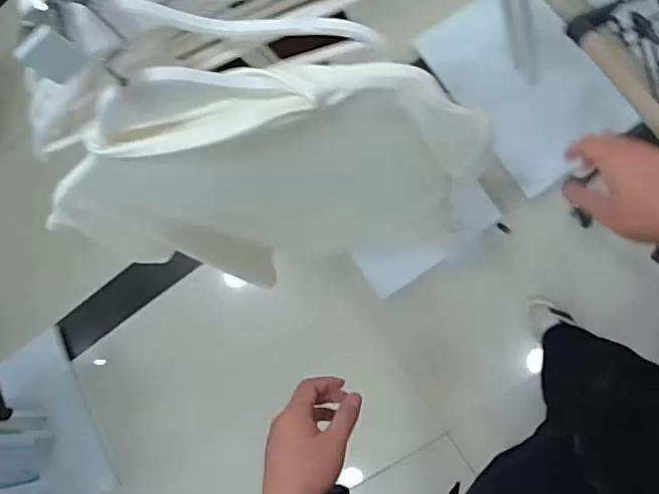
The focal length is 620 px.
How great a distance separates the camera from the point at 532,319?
4.848ft

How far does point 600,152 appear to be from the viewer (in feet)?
1.628

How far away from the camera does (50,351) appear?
194.9cm

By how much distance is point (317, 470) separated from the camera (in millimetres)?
533

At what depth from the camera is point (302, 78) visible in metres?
0.441

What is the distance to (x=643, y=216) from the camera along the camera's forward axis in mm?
441

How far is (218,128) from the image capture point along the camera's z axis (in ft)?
1.499
